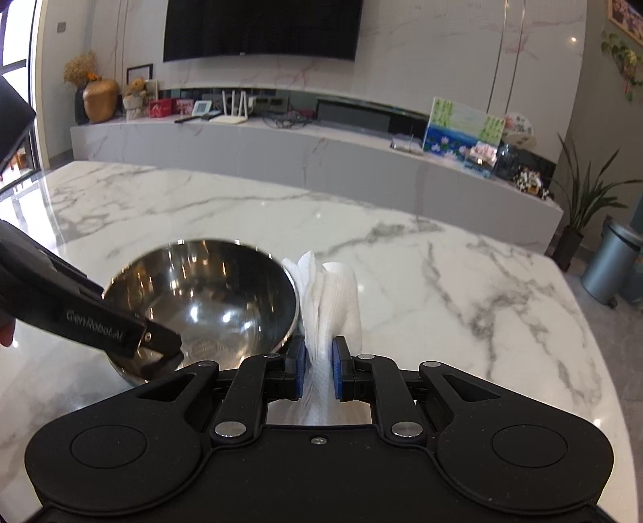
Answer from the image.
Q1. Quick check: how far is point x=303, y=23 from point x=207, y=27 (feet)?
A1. Roughly 1.9 feet in a straight line.

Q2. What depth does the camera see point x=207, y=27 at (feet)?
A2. Point x=207, y=27 sits about 4.0 feet away.

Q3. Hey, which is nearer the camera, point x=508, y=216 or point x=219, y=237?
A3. Point x=219, y=237 is closer to the camera.

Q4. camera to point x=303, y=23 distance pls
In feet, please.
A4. Point x=303, y=23 sits about 3.7 feet away.

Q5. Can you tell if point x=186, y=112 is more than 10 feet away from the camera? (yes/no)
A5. No

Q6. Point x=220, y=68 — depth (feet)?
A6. Point x=220, y=68 sits about 4.7 feet away.

